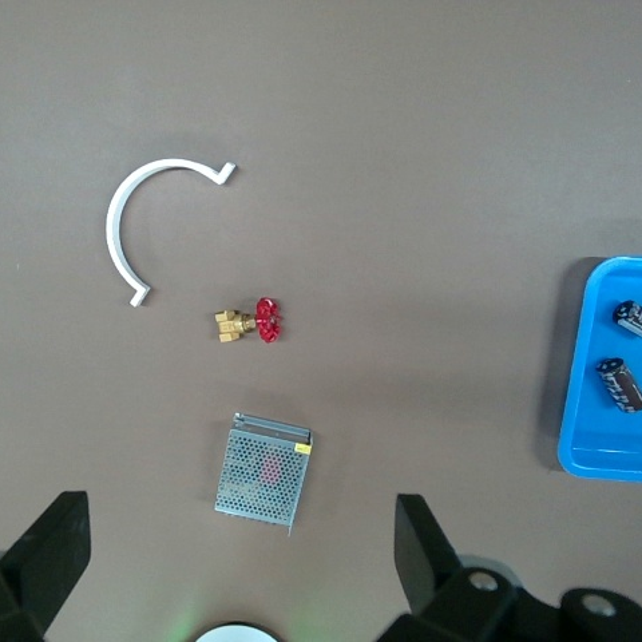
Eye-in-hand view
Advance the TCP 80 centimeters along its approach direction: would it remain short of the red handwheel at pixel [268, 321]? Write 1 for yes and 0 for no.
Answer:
0
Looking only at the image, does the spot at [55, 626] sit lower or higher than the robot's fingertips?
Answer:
lower
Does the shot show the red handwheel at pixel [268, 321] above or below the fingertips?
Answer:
above
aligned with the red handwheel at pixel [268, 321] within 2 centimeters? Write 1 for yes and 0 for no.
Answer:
0
